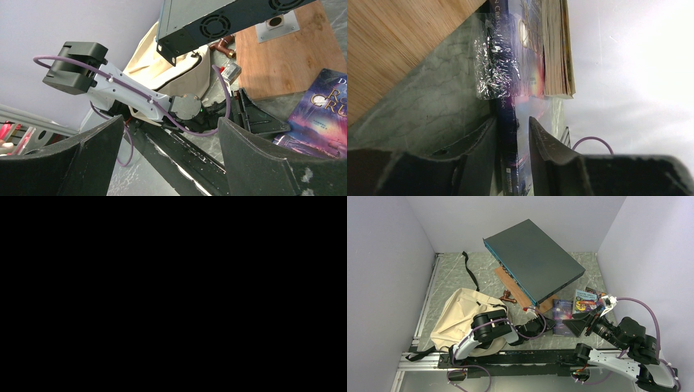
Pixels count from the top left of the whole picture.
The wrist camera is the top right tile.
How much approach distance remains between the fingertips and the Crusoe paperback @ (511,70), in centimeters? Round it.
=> approximately 2 cm
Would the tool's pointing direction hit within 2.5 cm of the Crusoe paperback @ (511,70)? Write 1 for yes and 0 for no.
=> 0
